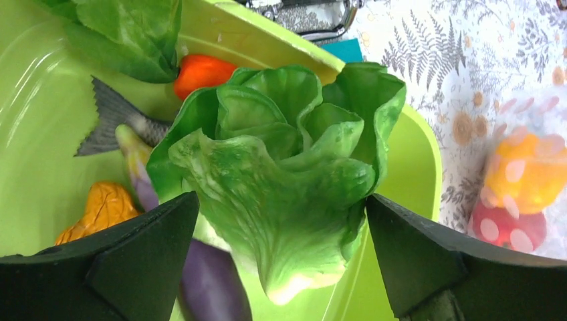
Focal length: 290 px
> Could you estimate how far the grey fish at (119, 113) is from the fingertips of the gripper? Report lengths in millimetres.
about 144 mm
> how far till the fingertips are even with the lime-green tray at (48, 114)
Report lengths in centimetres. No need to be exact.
about 7 cm
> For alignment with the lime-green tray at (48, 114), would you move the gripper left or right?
left
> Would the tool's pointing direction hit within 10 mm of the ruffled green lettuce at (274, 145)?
nope
